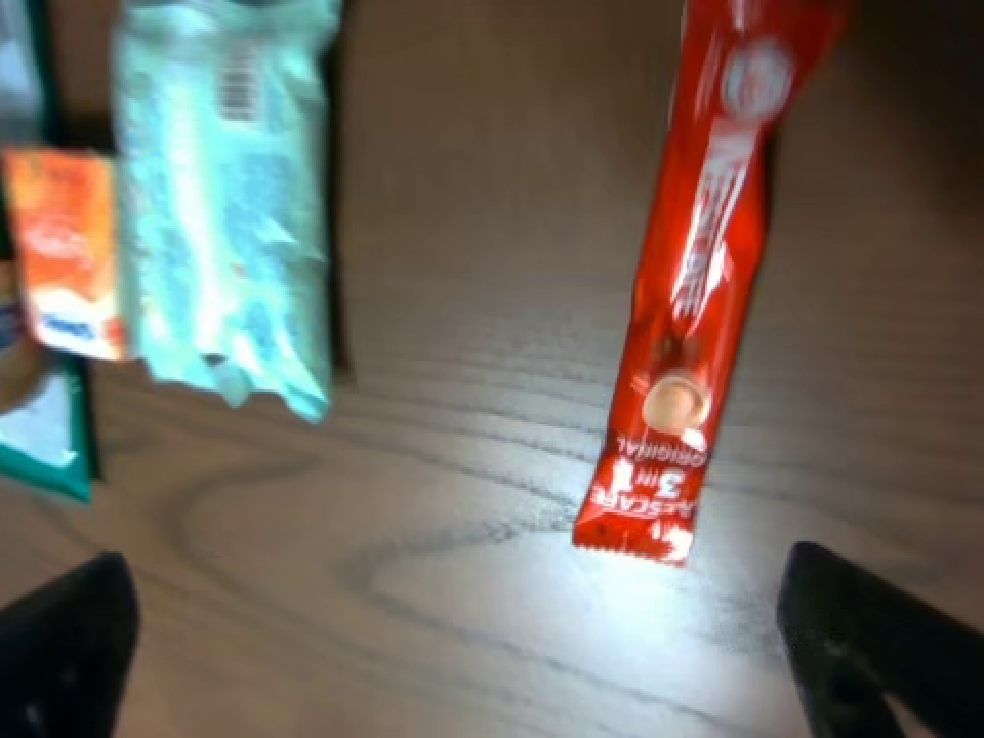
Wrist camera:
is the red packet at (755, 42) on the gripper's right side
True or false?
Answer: true
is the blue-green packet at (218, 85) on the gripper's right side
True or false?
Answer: false
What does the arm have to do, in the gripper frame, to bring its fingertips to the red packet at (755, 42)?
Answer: right: 2.7in, then up: 3.0in, then forward: 3.6in
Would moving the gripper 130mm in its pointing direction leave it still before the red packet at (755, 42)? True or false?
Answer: false
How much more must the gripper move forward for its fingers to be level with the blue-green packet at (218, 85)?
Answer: 5.8in
